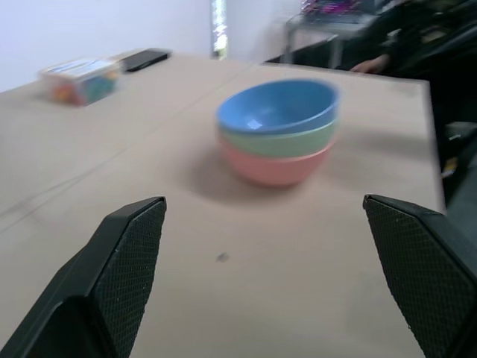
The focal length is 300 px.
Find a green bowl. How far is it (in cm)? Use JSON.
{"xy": [303, 143], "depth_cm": 28.8}
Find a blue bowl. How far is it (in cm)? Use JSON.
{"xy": [249, 107], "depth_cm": 38.4}
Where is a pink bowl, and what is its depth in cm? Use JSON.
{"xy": [282, 168], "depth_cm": 30.2}
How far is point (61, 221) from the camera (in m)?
0.312
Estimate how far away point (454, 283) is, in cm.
6.1
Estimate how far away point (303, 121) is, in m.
0.277
